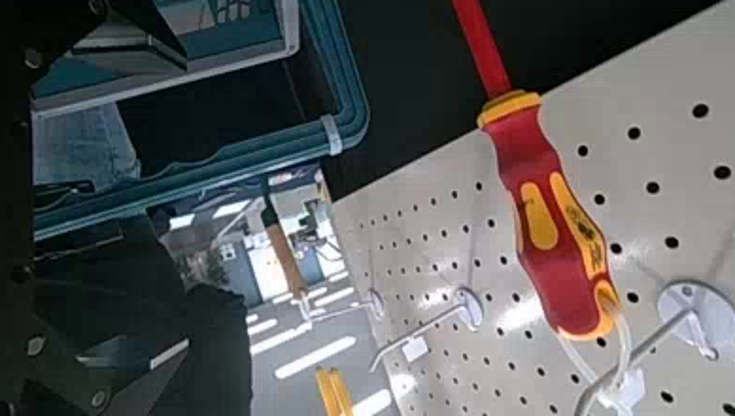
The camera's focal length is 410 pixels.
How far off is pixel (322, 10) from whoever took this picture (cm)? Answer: 16.8 cm
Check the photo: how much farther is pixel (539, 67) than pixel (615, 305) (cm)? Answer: 11.0 cm
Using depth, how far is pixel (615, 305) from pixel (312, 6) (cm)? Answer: 16.6 cm
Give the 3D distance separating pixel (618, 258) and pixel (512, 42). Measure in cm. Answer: 15.2 cm
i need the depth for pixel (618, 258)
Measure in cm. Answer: 22.4 cm
